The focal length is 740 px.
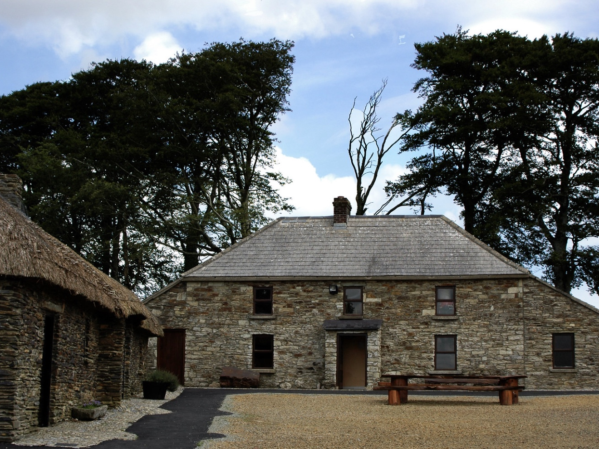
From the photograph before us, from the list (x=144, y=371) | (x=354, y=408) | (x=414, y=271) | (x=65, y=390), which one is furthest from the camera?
(x=414, y=271)

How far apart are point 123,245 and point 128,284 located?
2.27 m

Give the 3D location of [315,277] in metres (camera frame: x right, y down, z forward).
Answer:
(0.61, 2.07, 28.54)

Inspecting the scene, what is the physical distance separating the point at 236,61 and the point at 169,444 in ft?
97.2

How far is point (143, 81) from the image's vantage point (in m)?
37.6

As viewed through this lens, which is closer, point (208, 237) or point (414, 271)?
point (414, 271)

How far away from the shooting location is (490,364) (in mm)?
27299

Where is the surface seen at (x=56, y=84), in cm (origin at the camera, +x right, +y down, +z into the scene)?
(-1352, -779, 4122)

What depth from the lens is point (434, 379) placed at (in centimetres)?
1984

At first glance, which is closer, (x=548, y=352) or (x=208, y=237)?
(x=548, y=352)

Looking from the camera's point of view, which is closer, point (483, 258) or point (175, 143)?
point (483, 258)

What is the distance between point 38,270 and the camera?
38.3 feet

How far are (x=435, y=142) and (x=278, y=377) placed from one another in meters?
19.3

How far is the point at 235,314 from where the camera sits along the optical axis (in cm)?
2899

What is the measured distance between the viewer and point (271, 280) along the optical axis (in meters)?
28.8

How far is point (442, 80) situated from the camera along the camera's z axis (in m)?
40.5

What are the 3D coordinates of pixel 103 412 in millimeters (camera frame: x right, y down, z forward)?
(-4017, 3852, 15145)

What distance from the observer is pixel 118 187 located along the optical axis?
35474 millimetres

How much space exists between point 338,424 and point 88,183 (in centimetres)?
2391

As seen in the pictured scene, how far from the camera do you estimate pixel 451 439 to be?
12.4 m

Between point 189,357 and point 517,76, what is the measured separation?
22.7m

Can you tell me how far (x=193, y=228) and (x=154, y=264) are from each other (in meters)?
5.23

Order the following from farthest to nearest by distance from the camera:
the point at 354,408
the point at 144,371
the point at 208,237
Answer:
the point at 208,237, the point at 144,371, the point at 354,408
